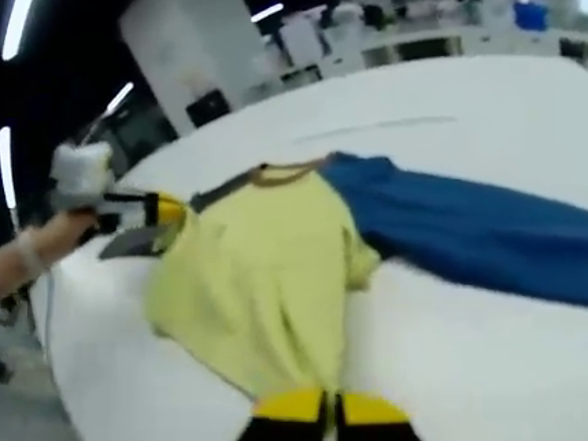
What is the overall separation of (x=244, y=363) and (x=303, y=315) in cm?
6.1

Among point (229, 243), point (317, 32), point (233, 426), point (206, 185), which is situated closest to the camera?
point (233, 426)

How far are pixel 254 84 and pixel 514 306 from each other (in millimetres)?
2950

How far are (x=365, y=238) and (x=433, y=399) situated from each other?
137 mm

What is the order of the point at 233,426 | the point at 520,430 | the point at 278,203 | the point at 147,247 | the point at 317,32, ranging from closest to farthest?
the point at 520,430, the point at 233,426, the point at 278,203, the point at 147,247, the point at 317,32

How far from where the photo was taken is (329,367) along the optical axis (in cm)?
12.2

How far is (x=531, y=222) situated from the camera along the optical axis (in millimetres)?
173

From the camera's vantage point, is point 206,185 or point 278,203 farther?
point 206,185

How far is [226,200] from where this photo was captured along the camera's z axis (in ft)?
1.430

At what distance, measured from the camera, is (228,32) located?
101.27 inches

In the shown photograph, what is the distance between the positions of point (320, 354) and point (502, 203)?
0.661 feet

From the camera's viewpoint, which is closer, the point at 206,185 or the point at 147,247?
the point at 147,247

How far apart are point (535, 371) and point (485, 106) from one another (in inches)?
16.78

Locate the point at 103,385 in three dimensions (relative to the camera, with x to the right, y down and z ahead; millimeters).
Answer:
(-229, 179, 239)

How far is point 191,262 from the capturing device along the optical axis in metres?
0.279

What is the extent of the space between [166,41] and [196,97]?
75.6 centimetres

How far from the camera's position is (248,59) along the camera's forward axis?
2841 mm

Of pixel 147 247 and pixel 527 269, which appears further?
pixel 147 247

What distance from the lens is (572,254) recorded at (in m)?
0.133

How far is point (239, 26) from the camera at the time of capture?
269.2cm

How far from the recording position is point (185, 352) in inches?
8.96

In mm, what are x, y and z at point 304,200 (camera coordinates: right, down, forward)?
(12, -23, 331)

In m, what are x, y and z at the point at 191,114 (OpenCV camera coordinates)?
(-1.040, -1.078, 2.627)
